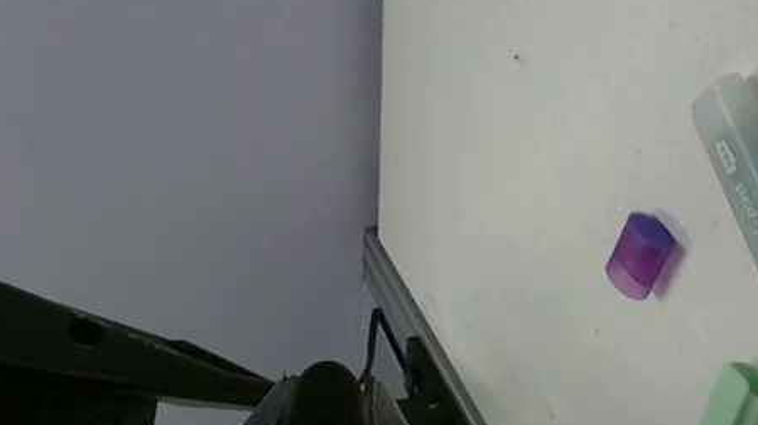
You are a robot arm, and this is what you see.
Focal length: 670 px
<question>Give your best guess for how wide the purple cap near [645, 243] is. I need it in millimeters.</question>
<answer>23 millimeters</answer>
<question>Distance of the green cap near [747, 398] from the lens? I need it in millimeters.</question>
<answer>236 millimeters</answer>
<question>How far away from the viewer does the purple cap near [645, 243] sit? I need it in millimeters.</question>
<answer>286 millimeters</answer>
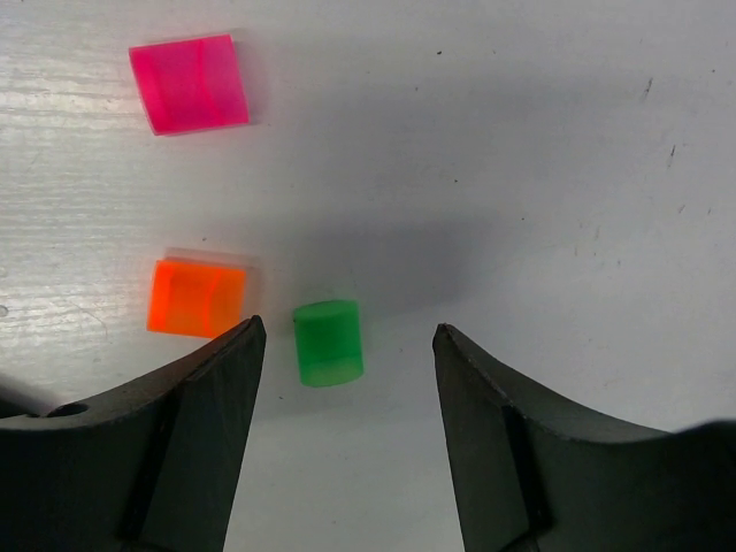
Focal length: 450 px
<question>Give your best guess for how wide the orange cap near [196, 298] is. I need it in millimeters.</question>
<answer>30 millimeters</answer>
<question>Distance of the orange cap near [196, 298] from the lens? I need it in millimeters.</question>
<answer>158 millimeters</answer>
<question>How far away from the viewer does the pink cap near [190, 85] sit? I need it in millimeters.</question>
<answer>136 millimeters</answer>
